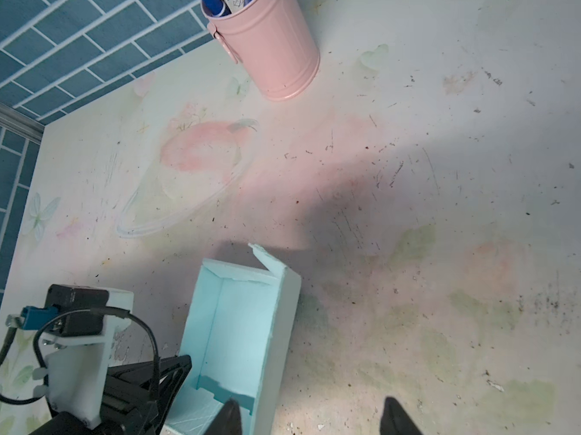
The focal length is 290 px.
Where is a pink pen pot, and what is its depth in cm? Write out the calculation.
Location: (262, 35)
Endpoints: (231, 57), (307, 27)
Apparent size = √((307 - 231)² + (57 - 27)²) = 82 px
True size ≈ 9.5 cm
Distance = focal length · true size / apparent size = 290 · 9.5 / 82 = 33.6 cm
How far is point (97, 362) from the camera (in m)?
0.209
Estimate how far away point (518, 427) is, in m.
0.216
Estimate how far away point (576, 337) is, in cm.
21.6
